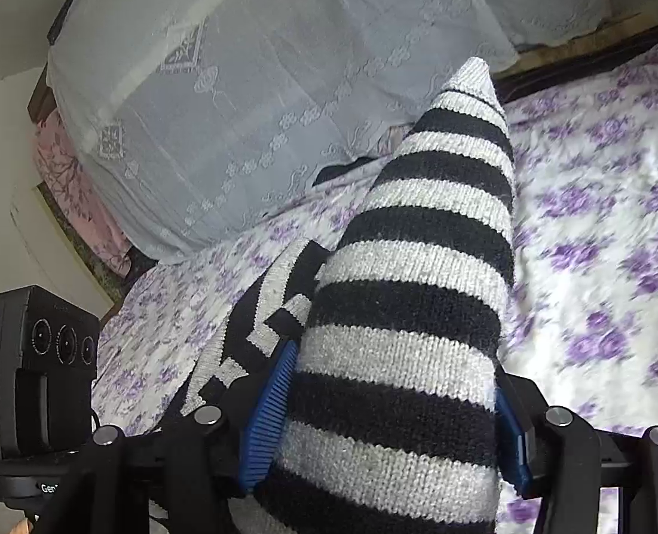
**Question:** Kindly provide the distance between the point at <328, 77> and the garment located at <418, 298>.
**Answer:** That's roughly 812 mm.

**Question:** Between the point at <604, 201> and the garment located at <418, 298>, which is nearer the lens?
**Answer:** I'd say the garment located at <418, 298>.

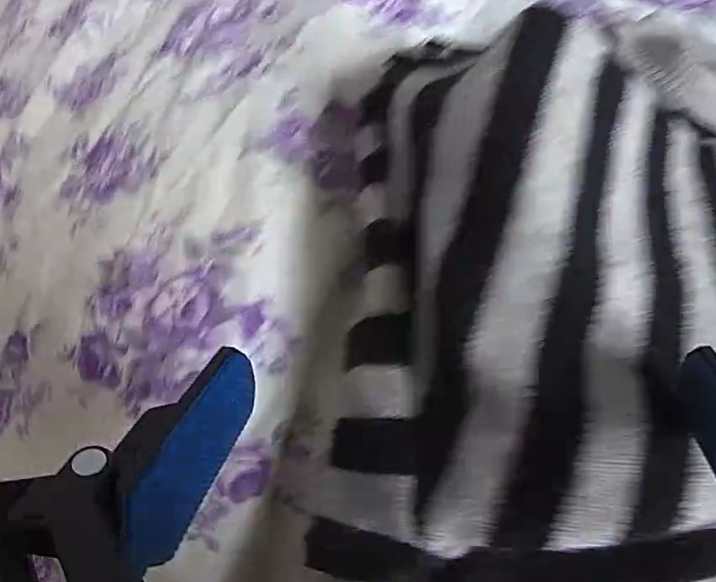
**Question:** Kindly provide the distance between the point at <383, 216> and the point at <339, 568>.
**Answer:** That's roughly 105 mm.

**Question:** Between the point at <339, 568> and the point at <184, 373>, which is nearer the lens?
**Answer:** I'd say the point at <339, 568>.

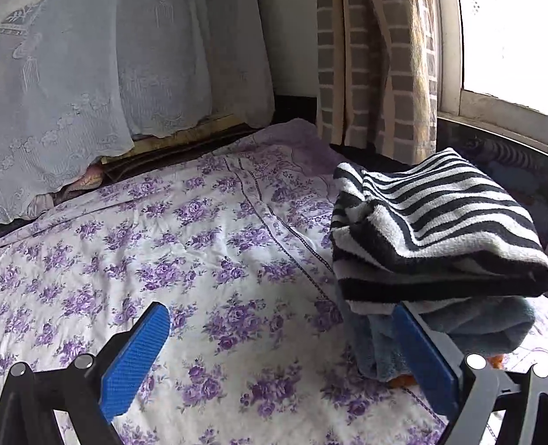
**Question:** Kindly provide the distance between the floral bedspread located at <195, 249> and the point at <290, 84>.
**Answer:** That's roughly 613 mm.

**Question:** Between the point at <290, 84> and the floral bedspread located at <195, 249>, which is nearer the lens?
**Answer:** I'd say the floral bedspread located at <195, 249>.

